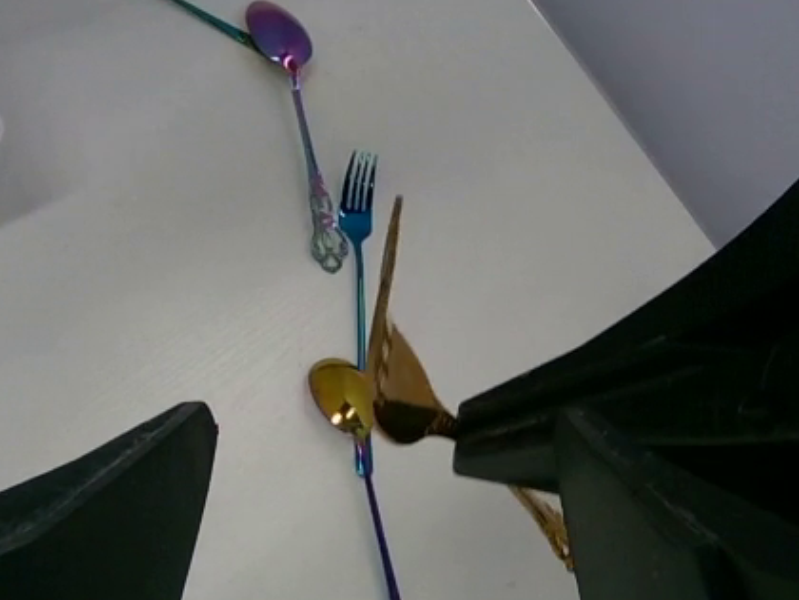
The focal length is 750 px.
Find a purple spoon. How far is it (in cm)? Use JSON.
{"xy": [276, 33], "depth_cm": 49.3}
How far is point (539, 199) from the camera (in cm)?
58.5
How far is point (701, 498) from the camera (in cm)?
9.4
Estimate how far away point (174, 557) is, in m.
0.13
